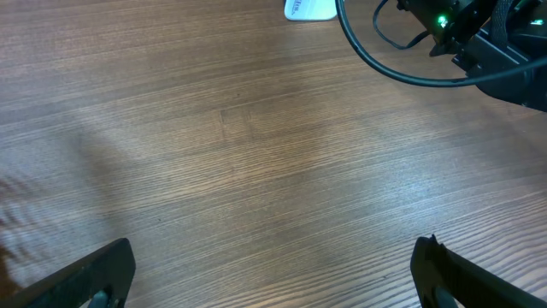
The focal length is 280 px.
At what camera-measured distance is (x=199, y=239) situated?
32.0cm

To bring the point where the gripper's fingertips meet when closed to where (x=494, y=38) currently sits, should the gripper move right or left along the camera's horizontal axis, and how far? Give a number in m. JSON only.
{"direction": "right", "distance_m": 0.172}

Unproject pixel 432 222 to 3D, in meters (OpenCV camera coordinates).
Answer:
(0.223, 0.095, 0.386)

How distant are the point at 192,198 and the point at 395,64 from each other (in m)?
0.367

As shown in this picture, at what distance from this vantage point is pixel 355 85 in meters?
0.414

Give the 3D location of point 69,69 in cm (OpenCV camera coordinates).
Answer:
(-25.1, -10.5, 33.7)

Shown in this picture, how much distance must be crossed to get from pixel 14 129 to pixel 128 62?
0.476ft

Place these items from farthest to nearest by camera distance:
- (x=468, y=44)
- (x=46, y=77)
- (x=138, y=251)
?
(x=46, y=77), (x=138, y=251), (x=468, y=44)

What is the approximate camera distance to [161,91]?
35.3 cm

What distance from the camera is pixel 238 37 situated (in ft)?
1.294

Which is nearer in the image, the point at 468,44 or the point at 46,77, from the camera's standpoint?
the point at 468,44

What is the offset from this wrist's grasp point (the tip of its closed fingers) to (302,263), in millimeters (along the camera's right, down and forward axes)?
(36, 99, 242)

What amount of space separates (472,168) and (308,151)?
0.869ft

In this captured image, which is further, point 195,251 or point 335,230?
point 335,230

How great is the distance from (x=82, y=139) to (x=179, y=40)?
175 mm

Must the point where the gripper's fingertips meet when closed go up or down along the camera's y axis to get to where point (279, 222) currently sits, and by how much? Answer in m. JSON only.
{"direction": "down", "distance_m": 0.050}

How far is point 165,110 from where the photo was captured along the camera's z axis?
348mm

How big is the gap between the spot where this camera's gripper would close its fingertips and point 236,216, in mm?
246

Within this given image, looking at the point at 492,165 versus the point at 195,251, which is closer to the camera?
the point at 195,251

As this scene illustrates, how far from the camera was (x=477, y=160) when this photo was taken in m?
0.428

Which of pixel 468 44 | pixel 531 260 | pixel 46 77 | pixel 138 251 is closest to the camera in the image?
pixel 468 44

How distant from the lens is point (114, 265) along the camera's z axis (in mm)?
84

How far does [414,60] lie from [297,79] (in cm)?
21.1

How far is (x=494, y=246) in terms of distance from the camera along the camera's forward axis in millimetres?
398

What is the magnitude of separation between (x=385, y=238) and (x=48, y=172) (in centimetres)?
41.3

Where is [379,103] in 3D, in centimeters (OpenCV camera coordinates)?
(15.7, -7.7, 41.5)

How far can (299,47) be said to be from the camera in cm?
41.0
